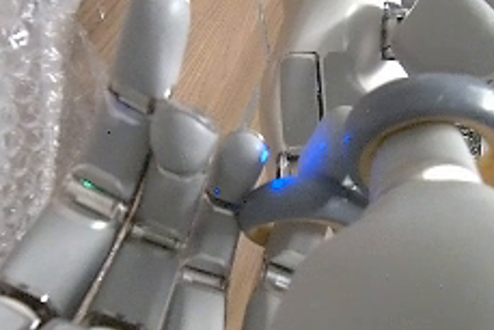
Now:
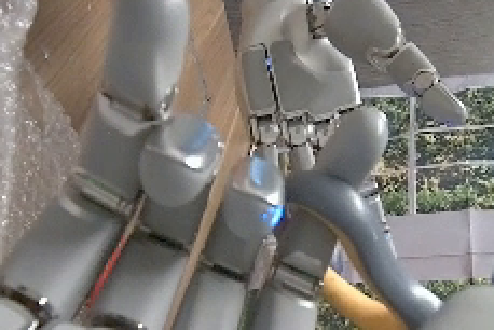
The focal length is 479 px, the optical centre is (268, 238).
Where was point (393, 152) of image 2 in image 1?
hidden
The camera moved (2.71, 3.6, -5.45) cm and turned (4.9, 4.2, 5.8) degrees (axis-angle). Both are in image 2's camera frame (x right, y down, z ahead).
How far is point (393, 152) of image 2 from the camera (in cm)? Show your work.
Same point in image 1: hidden, so can't triangulate
Depth ≈ 99.7 cm
